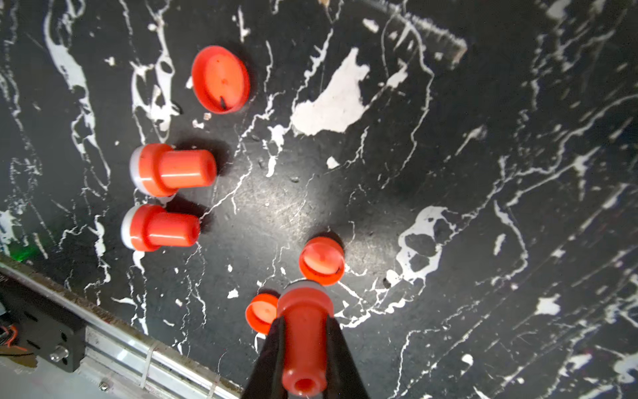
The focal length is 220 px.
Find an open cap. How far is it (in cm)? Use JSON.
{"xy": [322, 260], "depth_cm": 12.9}
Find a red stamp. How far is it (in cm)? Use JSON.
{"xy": [303, 345], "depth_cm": 7.8}
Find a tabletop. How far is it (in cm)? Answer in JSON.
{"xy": [448, 173], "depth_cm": 10.5}
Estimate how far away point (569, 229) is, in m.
0.10
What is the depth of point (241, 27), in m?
0.10
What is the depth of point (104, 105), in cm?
12.9
